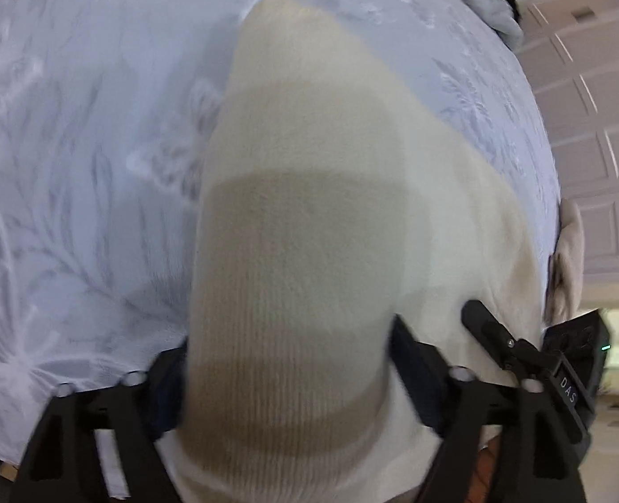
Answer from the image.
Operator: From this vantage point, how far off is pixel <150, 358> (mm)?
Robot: Approximately 117 mm.
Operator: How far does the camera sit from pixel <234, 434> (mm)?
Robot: Roughly 79 mm.
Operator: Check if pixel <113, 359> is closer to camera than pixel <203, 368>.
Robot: No.
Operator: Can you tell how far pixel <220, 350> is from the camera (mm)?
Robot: It's roughly 85 mm from the lens.
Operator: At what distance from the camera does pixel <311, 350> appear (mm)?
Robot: 91 mm or so.
